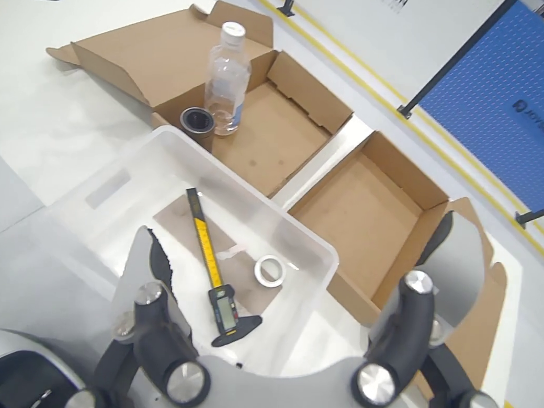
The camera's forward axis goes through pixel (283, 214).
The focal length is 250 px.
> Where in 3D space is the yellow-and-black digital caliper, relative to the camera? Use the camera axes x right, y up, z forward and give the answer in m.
[-0.068, -0.151, 0.330]
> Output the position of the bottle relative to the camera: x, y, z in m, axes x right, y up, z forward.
[-0.080, 0.200, 0.353]
